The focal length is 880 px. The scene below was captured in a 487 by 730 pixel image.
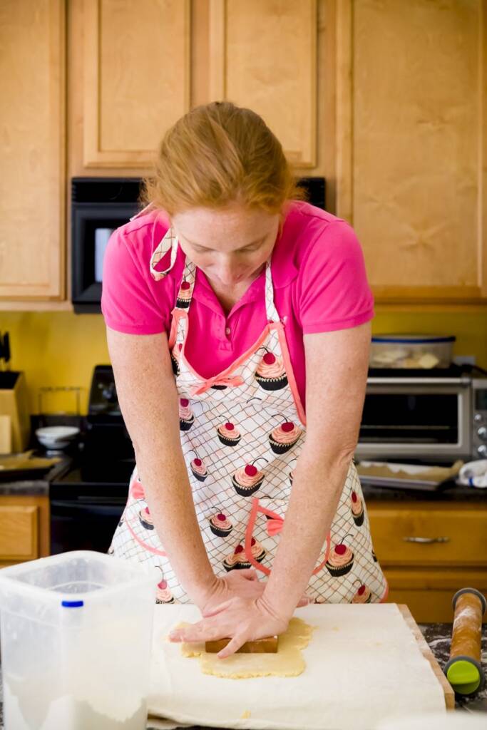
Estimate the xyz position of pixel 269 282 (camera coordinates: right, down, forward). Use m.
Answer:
(0.04, -0.12, 1.32)

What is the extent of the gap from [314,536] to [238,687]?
10.7 inches

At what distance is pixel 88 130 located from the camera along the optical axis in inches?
105

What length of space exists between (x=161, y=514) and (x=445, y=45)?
1904 millimetres

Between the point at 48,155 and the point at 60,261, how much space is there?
32 cm

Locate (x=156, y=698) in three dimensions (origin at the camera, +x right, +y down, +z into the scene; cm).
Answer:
(-10, 39, 104)

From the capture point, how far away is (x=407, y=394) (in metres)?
2.65

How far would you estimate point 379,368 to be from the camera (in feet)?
8.82

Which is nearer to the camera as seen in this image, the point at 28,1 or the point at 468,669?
the point at 468,669

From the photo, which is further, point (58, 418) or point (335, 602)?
point (58, 418)

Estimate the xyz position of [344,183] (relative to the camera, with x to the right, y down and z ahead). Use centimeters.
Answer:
(30, -55, 265)

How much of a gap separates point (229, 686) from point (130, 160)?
6.31 feet

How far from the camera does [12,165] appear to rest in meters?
2.68

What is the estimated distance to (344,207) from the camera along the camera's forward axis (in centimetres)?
266

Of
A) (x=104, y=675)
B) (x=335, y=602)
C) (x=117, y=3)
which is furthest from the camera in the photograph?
(x=117, y=3)

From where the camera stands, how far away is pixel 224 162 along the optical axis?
3.51 feet

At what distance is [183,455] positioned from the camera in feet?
4.62

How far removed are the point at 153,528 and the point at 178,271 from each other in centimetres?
45

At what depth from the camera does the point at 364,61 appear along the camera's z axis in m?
2.63

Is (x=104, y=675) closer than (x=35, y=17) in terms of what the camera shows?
Yes

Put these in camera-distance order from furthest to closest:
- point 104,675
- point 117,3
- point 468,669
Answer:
point 117,3
point 468,669
point 104,675

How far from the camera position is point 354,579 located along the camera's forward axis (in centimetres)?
146

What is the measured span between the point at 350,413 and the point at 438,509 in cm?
132
